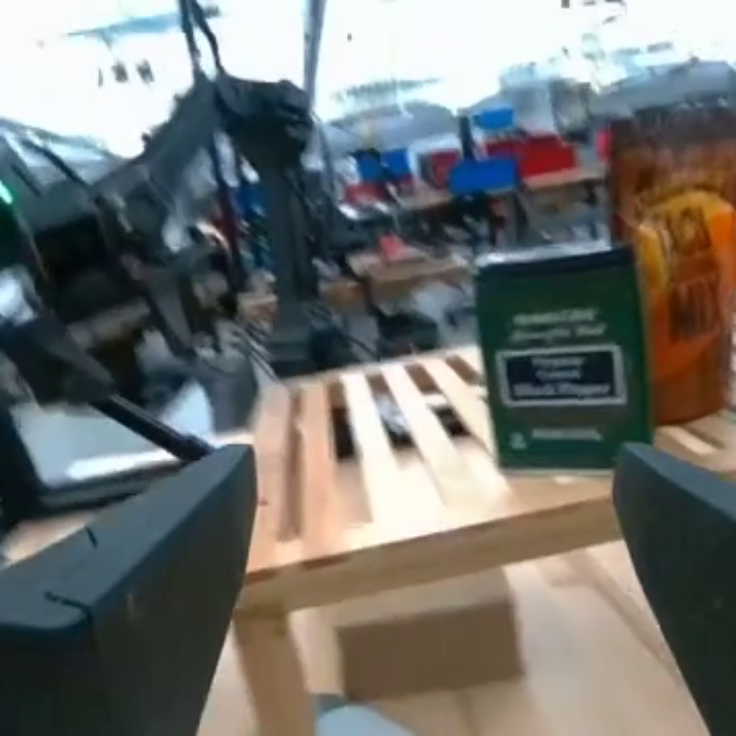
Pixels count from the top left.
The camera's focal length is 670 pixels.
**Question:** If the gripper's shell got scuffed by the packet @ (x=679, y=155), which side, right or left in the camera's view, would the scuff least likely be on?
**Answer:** Left.

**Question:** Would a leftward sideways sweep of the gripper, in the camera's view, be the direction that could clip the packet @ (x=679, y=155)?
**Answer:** No.

